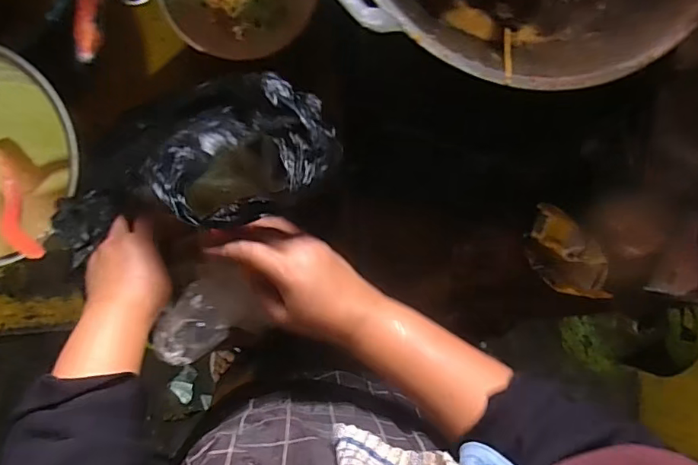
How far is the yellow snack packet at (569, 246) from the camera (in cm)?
62.8
